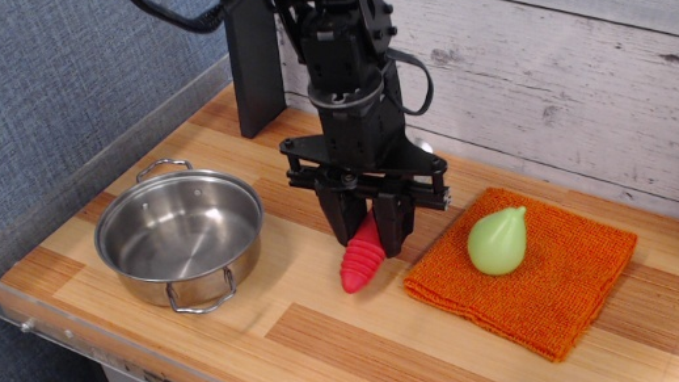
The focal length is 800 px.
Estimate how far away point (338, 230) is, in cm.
47.7
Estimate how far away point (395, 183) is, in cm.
44.1
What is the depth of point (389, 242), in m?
0.466
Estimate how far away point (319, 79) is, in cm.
40.1
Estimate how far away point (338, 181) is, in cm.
45.9
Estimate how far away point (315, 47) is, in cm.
38.8
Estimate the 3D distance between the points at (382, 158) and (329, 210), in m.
0.049
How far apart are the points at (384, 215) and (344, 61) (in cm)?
9.5
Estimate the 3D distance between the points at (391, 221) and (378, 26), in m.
0.109
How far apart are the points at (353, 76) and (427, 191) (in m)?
0.079
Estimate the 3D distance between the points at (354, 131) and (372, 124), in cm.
1.1
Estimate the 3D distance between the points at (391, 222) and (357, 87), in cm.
8.4
